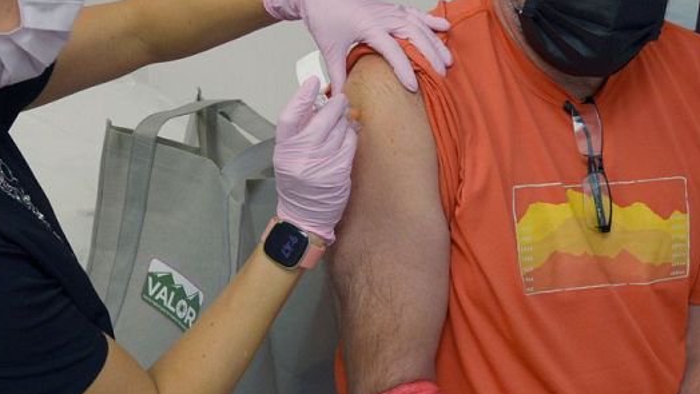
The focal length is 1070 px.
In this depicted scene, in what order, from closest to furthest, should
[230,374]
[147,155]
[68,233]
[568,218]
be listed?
[230,374]
[568,218]
[147,155]
[68,233]

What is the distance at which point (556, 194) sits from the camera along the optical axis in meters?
1.45

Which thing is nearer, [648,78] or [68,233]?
[648,78]

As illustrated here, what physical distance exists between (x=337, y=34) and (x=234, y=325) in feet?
1.64

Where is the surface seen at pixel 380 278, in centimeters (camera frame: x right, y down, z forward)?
(4, 11, 139)

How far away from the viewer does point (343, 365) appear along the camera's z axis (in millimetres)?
1501

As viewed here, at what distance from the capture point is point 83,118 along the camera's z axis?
8.37 ft

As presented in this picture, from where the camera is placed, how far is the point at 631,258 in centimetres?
148

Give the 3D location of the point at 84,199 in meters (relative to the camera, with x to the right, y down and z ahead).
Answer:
(-0.56, 0.01, 2.27)

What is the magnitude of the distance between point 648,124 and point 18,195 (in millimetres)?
855

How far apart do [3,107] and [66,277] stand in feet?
1.10

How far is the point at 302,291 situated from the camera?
1792 millimetres

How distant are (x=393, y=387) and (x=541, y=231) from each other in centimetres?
29

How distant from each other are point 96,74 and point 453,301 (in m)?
0.61

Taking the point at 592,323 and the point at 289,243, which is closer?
the point at 289,243

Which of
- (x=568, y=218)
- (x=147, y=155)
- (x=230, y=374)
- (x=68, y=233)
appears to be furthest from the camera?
(x=68, y=233)

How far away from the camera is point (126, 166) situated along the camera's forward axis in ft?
5.76

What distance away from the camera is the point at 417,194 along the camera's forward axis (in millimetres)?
1392

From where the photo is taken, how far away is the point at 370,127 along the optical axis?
55.5 inches

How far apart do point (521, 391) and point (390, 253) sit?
10.9 inches

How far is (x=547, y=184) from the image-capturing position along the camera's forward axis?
1444 millimetres

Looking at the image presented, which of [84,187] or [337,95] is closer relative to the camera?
[337,95]

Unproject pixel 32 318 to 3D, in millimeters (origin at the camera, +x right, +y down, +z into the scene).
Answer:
(-304, 117, 1029)
